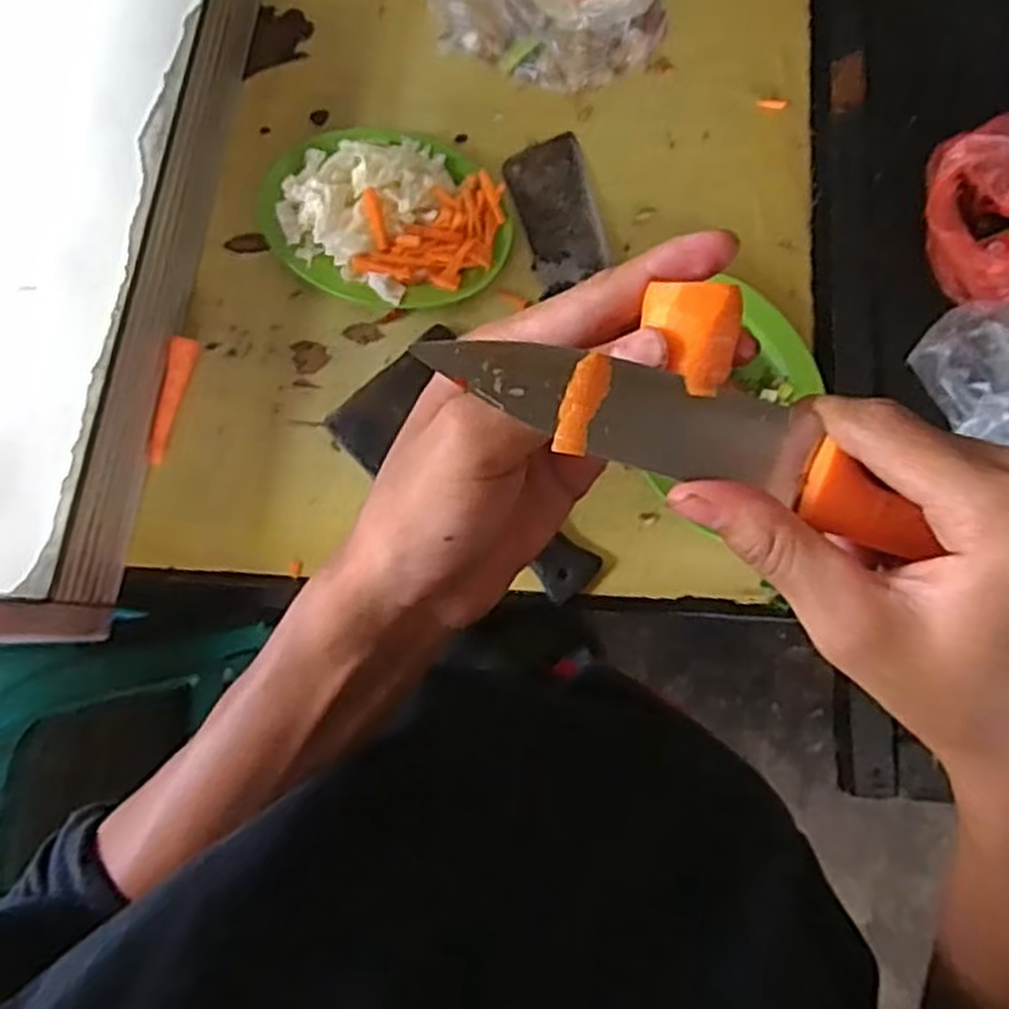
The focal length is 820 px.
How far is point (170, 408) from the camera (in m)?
0.736
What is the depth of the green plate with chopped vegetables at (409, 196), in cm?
79.9
